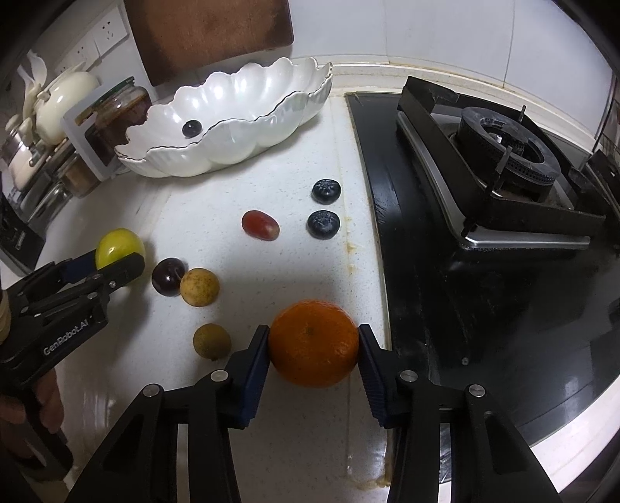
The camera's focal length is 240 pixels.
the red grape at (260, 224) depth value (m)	0.16
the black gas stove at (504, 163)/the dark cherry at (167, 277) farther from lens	dark cherry
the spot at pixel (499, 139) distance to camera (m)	0.15
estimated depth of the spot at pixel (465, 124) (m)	0.16
